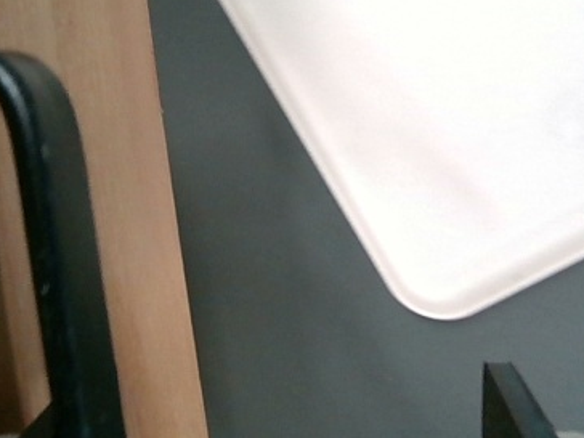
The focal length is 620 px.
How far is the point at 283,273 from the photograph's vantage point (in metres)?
0.41

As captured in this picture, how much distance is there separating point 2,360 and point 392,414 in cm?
30.1

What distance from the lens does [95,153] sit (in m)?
0.20

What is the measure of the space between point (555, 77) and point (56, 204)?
0.980 feet

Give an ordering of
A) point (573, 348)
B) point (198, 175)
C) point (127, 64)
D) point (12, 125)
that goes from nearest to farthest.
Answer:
point (12, 125), point (127, 64), point (573, 348), point (198, 175)

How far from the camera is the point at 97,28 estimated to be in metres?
0.21

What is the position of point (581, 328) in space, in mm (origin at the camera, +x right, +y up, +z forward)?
(169, -64, 356)

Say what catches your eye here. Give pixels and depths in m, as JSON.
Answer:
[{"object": "handle", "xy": [53, 209], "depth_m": 0.116}]

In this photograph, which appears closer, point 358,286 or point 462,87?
point 462,87

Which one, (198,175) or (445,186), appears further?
(198,175)

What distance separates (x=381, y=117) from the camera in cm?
36.7

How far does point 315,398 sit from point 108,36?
11.07 inches

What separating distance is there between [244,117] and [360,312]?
144 mm

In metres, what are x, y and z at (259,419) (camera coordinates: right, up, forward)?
(-0.021, -0.135, 0.434)

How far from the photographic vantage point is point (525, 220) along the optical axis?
13.92 inches

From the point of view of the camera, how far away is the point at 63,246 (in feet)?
0.38

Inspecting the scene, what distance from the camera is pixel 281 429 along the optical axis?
16.92 inches

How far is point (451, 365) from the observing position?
38.5 cm
